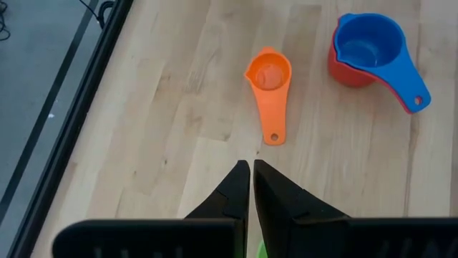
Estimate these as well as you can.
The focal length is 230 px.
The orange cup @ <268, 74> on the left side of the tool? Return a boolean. False
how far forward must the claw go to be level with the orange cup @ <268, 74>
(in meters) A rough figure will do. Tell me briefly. 0.27 m from the fingertips.
